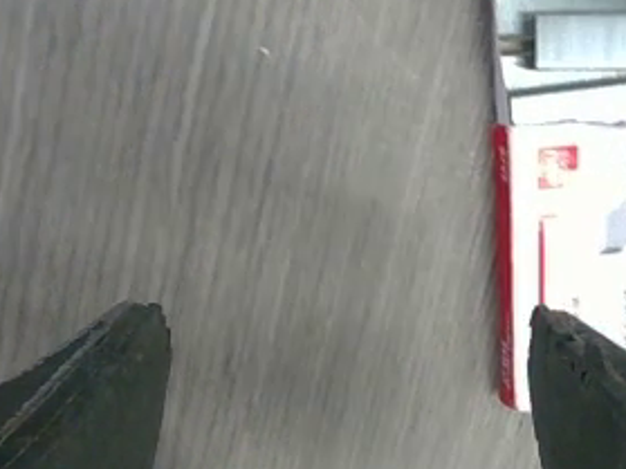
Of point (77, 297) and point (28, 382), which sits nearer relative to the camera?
point (28, 382)

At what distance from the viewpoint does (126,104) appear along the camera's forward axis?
0.193 metres

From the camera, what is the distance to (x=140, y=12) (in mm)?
190

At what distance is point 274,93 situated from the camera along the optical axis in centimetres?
19.6

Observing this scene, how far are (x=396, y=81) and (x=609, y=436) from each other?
11.5 cm

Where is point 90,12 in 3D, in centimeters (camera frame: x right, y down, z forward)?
(-4.7, -4.7, 18.8)

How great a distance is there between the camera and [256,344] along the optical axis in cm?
20.8

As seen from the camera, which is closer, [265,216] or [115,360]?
[115,360]

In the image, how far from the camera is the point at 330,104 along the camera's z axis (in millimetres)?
198

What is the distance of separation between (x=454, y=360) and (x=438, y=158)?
50mm

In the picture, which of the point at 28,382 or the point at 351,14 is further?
the point at 351,14

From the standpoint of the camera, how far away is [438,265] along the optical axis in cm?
20.9

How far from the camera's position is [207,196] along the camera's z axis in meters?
0.199

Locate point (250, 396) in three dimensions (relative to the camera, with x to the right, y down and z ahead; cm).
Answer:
(-1.5, 3.8, 21.0)

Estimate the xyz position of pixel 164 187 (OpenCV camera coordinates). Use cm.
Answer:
(-3.3, -1.1, 19.8)

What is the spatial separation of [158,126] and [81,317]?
4.6cm

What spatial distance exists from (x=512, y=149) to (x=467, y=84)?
0.063ft

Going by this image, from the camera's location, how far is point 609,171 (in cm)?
19.7

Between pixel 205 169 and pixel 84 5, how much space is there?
0.141ft

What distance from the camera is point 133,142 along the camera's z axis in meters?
0.195

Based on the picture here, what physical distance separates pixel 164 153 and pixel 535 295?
0.090 meters
